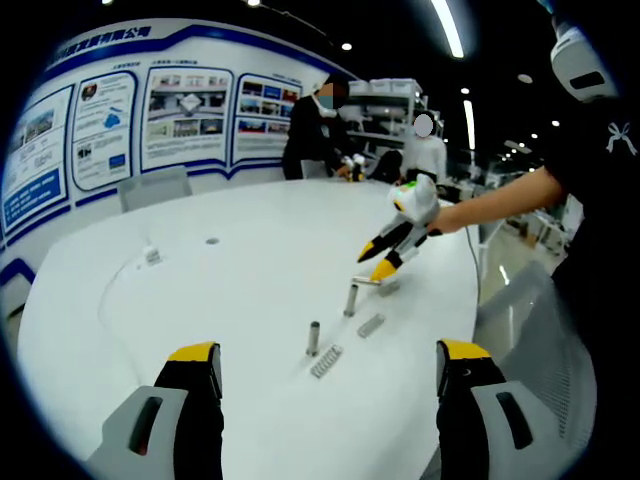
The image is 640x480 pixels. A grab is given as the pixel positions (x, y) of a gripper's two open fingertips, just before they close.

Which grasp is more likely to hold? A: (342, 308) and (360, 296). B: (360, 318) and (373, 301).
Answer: A

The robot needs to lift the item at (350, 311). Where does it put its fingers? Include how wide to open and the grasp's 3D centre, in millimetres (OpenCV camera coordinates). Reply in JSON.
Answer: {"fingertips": [[338, 293], [366, 310]], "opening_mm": 56, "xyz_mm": [41, 88, 319]}

